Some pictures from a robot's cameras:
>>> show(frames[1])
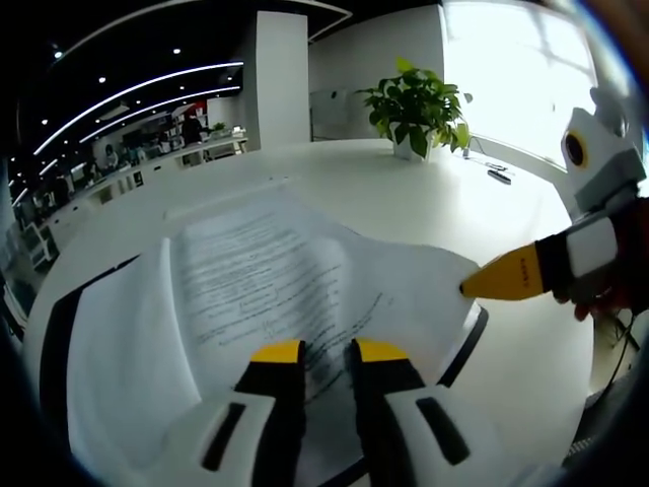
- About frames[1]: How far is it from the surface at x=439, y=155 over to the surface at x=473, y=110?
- Approx. 1431 millimetres
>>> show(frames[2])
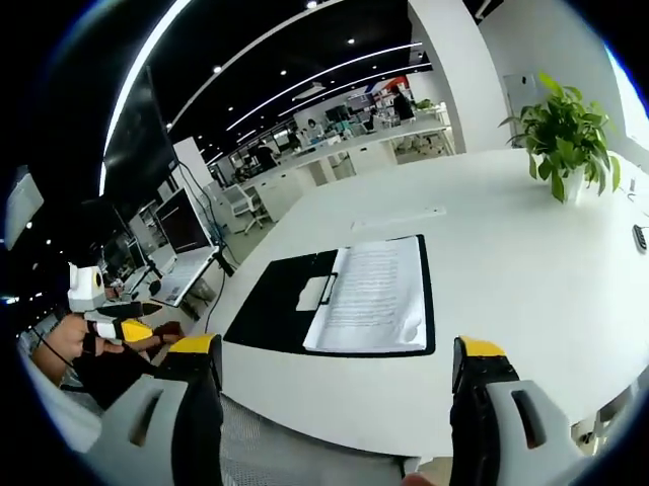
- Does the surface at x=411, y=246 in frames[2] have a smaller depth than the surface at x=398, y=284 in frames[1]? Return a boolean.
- False
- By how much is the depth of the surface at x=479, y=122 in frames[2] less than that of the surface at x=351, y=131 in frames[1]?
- 922 millimetres
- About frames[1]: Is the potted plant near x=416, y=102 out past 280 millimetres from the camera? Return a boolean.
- True
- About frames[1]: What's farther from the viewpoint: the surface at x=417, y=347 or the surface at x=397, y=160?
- The surface at x=397, y=160
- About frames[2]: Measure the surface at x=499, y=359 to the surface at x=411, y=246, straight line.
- Approx. 417 millimetres
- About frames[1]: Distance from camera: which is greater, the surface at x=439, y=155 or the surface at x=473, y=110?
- The surface at x=473, y=110
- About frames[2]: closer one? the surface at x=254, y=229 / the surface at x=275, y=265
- The surface at x=275, y=265
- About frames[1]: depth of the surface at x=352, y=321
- Approx. 133 millimetres
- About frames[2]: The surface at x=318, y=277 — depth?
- Approx. 533 millimetres
